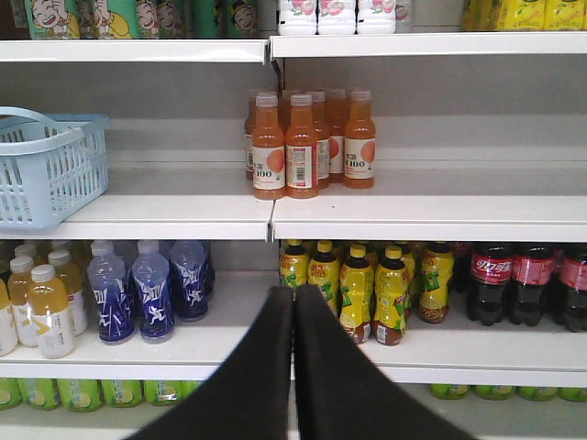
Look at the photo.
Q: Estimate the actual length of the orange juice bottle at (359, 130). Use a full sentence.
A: The object referred to as the orange juice bottle at (359, 130) is roughly 7.8 in long.
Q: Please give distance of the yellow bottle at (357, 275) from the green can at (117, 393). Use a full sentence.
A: Taking depth into account, the yellow bottle at (357, 275) and the green can at (117, 393) are 26.1 in apart.
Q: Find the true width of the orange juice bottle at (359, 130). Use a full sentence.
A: The span of the orange juice bottle at (359, 130) from edge to edge is 2.4 in.
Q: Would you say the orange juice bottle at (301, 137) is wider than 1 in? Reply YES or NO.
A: YES
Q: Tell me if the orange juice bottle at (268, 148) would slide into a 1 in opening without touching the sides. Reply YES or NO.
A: NO
